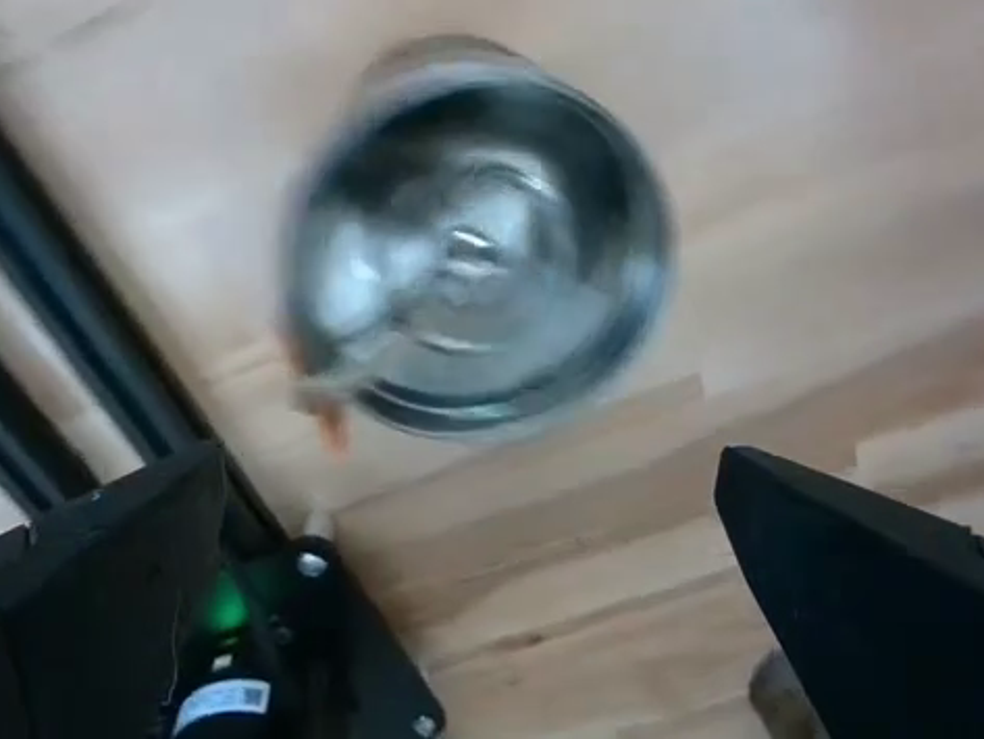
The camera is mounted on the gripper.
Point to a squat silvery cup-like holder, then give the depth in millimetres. x=469, y=227, 128 mm
